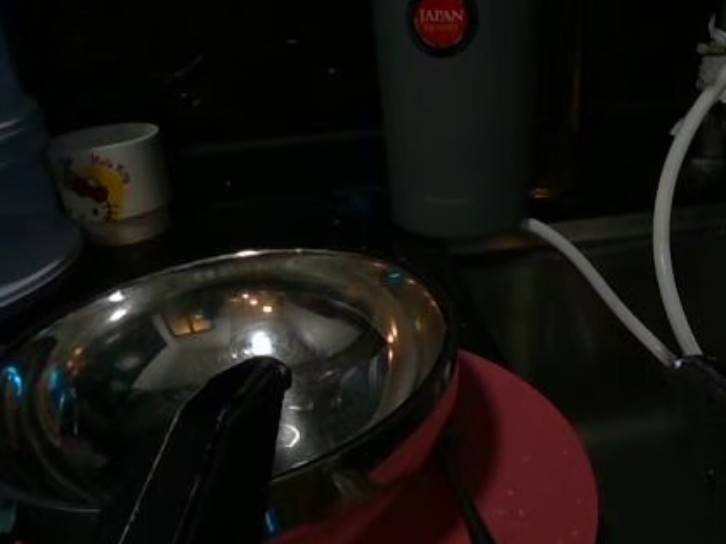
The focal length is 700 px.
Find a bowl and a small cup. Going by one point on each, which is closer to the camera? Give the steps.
Bowl: at (96, 387), depth ~ 25.7 cm
Small cup: at (106, 167), depth ~ 51.8 cm
Comparison: 25.7 < 51.8
Answer: bowl
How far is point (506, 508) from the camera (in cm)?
26.4
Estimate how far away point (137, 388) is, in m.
0.26
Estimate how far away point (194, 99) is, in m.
0.60
